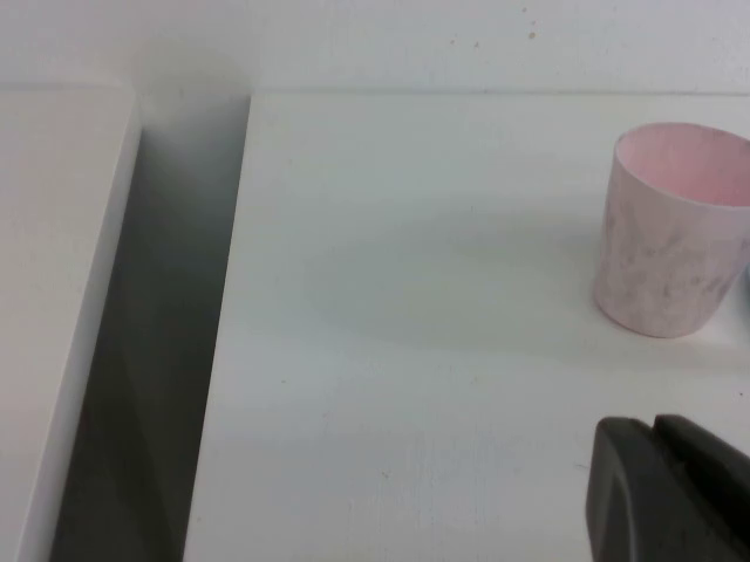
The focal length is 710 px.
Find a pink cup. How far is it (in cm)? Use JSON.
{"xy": [674, 227], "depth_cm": 30.5}
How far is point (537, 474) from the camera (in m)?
0.290
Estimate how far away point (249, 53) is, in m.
0.548
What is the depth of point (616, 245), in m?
0.334
